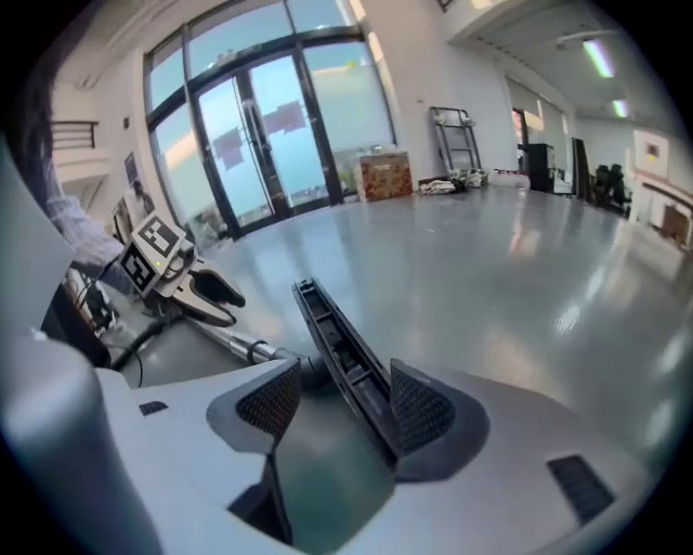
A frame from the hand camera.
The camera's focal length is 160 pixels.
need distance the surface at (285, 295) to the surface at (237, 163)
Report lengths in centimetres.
Roughly 246.0 cm
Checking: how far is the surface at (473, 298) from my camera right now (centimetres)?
Roughly 24.2 cm
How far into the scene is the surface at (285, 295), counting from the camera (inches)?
Roughly 16.6 in
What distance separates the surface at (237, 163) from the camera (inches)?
Roughly 67.5 in
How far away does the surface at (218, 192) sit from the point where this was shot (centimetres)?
Roughly 182.5 cm
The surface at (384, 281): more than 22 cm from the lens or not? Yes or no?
Yes
